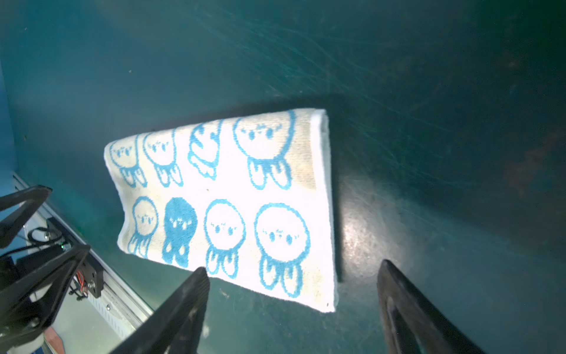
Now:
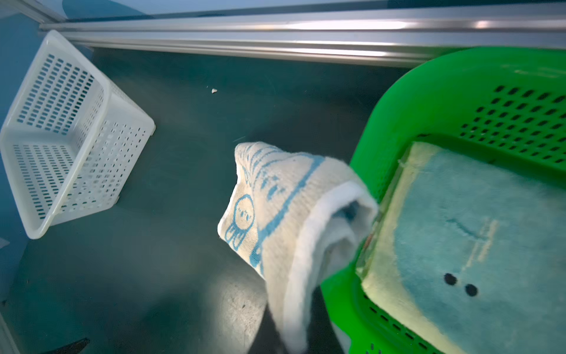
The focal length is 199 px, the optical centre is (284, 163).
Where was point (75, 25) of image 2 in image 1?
out of view
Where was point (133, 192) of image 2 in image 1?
out of view
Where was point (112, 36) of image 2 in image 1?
out of view
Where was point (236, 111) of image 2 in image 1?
out of view
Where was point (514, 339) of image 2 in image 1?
out of view
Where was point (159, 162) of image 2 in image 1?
out of view
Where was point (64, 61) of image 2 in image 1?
out of view
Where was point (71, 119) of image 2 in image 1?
out of view
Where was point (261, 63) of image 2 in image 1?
out of view
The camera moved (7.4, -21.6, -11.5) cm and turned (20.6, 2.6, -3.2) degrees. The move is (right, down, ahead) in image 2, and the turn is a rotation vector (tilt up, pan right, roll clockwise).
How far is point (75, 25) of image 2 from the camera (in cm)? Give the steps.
Match in image 1: out of view, so can't triangulate
Estimated depth ≈ 44.2 cm
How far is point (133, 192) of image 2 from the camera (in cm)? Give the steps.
Match in image 1: out of view, so can't triangulate
Estimated depth ≈ 39.4 cm
